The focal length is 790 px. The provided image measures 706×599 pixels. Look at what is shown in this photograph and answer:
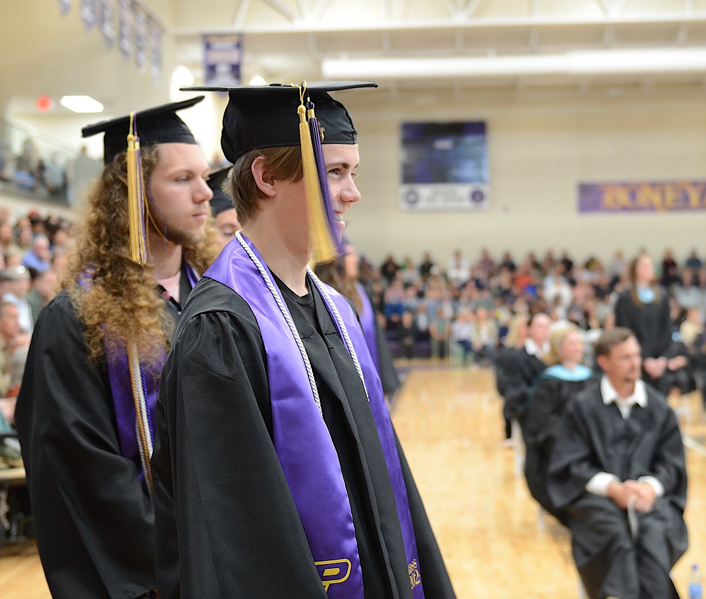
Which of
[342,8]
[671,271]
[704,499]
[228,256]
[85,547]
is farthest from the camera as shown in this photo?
[671,271]

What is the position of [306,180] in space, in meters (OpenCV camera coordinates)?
(-0.08, -0.21, 1.43)

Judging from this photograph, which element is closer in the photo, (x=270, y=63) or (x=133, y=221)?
(x=133, y=221)

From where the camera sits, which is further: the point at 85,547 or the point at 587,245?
the point at 587,245

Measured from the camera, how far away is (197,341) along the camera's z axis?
132 cm

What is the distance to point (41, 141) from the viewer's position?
12719mm

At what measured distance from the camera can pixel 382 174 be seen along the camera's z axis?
20.9 m

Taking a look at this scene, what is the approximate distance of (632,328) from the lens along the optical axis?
7.50 metres

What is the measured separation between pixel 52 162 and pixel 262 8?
15.2 feet

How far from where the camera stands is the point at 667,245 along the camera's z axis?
66.8 feet

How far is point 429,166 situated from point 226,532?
782 inches

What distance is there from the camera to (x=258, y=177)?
1498 millimetres

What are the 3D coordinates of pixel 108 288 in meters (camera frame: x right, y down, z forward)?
(-0.64, -0.03, 2.06)

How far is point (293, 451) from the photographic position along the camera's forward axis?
4.41 ft

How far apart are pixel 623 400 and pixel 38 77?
12.1m

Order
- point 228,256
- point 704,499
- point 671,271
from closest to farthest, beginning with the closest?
point 228,256
point 704,499
point 671,271

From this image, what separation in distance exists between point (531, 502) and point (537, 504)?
8.9 inches

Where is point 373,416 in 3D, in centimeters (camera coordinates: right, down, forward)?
(4, 23, 158)

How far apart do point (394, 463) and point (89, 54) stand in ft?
37.5

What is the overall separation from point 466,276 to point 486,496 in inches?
540

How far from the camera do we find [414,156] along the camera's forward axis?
67.6ft

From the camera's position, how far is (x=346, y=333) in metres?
1.62
